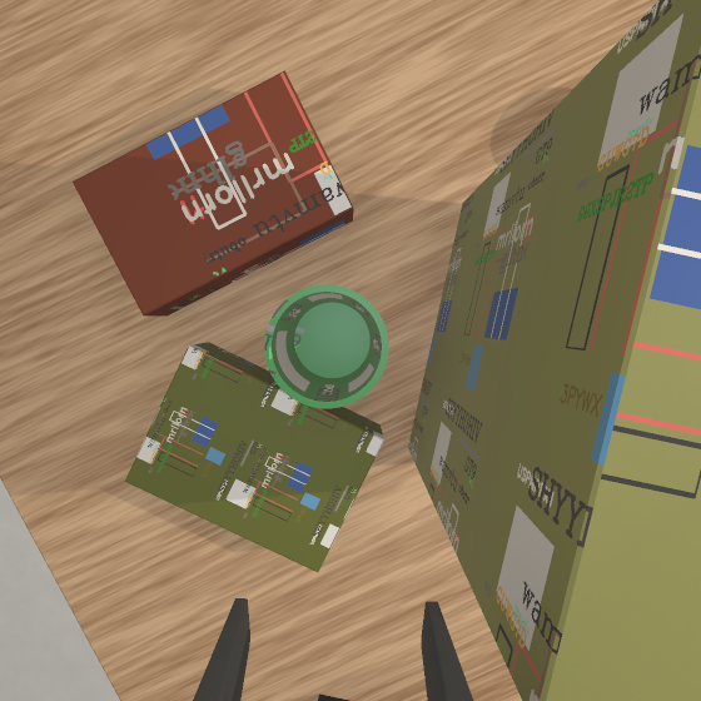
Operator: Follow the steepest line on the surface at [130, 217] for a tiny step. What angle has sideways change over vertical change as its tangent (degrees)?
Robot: 90°
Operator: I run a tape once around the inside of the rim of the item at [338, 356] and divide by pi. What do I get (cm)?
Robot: 5.1 cm
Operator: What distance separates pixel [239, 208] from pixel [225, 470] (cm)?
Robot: 14.1 cm
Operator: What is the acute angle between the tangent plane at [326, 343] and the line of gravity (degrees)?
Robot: 90°
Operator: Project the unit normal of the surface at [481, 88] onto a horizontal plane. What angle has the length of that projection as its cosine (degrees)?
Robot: 90°
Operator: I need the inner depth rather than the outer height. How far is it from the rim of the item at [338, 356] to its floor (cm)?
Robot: 7.5 cm
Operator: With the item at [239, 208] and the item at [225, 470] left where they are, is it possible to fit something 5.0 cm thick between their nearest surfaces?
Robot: no
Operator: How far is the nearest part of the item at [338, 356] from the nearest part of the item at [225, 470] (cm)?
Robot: 0.6 cm
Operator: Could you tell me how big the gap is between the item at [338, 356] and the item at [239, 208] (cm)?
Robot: 3.1 cm
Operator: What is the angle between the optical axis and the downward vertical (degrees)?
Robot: 3°
